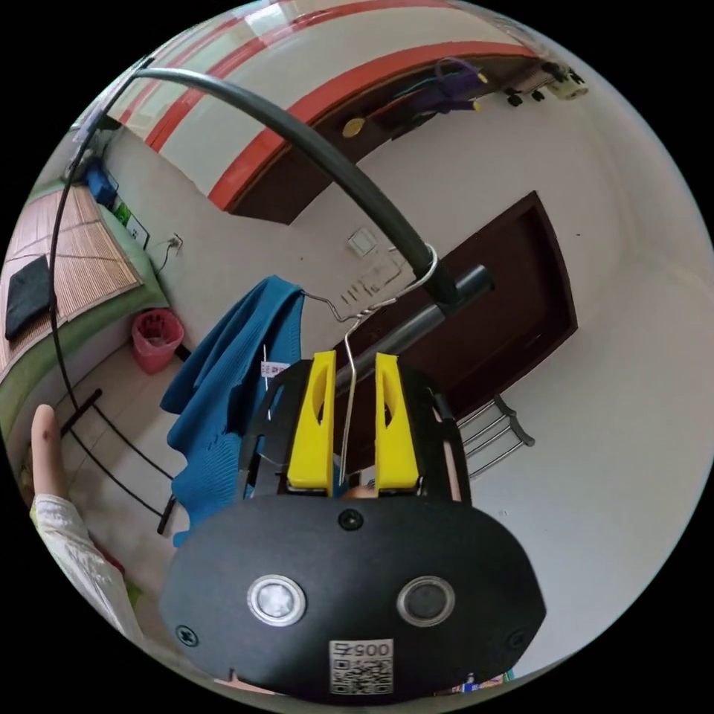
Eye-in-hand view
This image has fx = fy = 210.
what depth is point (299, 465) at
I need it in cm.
6
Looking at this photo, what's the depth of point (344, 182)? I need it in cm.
13
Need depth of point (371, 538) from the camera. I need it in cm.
4
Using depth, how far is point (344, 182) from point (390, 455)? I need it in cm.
19
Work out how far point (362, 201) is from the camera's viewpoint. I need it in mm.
139
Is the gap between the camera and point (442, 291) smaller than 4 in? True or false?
False
